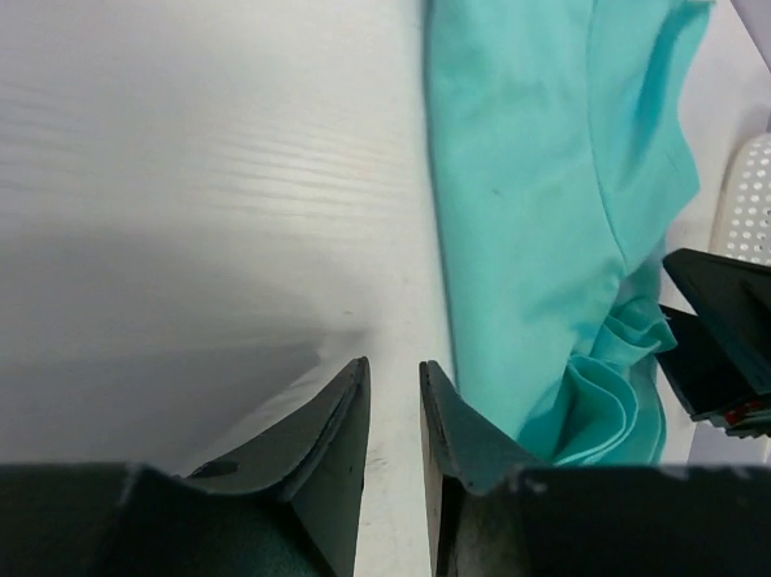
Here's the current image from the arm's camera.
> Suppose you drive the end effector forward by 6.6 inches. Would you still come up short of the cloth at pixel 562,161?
no
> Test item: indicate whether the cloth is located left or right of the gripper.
Relative to the end effector, the cloth falls on the right.
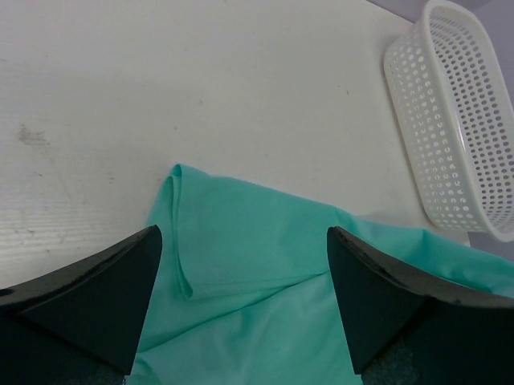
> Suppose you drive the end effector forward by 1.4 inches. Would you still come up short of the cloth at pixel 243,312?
no
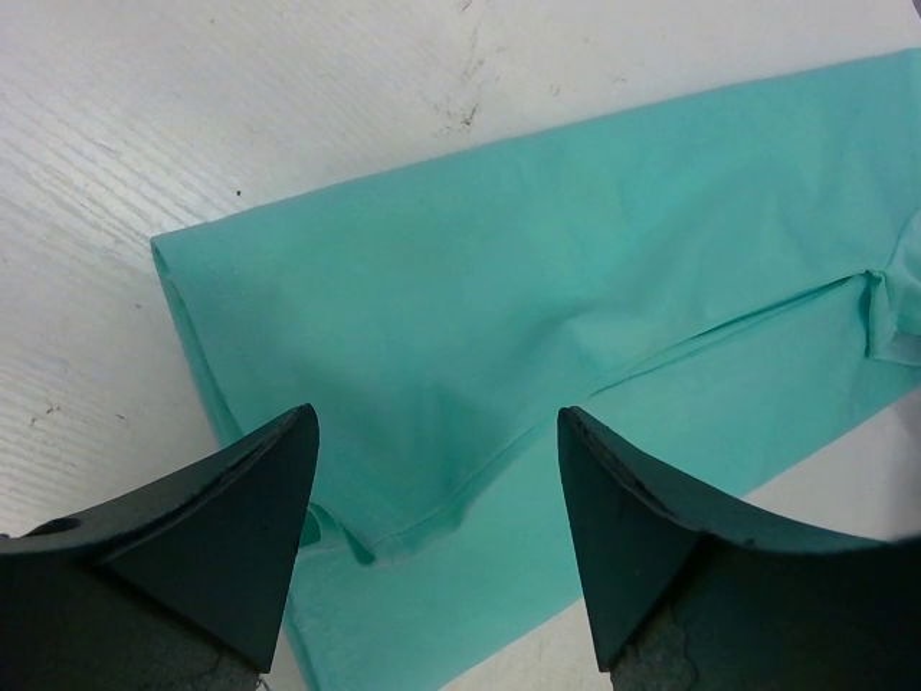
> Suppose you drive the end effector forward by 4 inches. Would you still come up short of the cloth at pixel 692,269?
yes
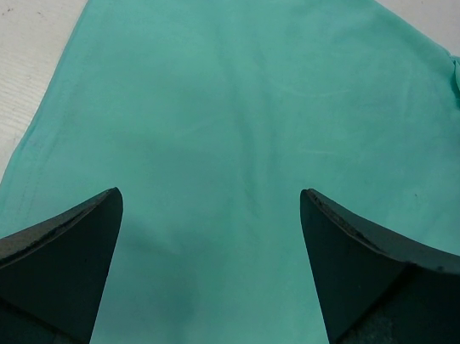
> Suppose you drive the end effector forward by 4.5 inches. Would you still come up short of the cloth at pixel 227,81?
yes
